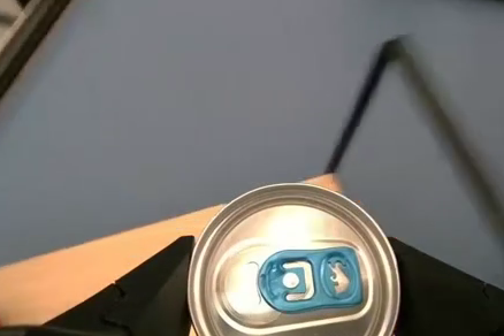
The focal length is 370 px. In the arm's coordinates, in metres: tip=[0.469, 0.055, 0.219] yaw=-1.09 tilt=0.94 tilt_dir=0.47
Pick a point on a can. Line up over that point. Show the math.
Can: at (292, 281)
Spot straight below the gripper: (287, 255)
Offset right in the picture ≈ 0.001 m
Offset up in the picture ≈ -0.009 m
Picture right, in the arm's axes = (cos(yaw), sin(yaw)) = (cos(-1.09), sin(-1.09)) = (0.462, -0.887)
Picture up, in the arm's axes = (-sin(yaw), cos(yaw)) = (0.887, 0.462)
Move = offset right × picture right + offset up × picture up = 0.001 × (0.462, -0.887) + (-0.009) × (0.887, 0.462) = (-0.008, -0.005) m
Goal = tip + move = (0.469, 0.055) + (-0.008, -0.005) = (0.461, 0.050) m
Length of the move = √((-0.008)² + (-0.005)²) = 0.009 m
Lined up to begin with (within 0.02 m)? 0.009 < 0.02, so yes
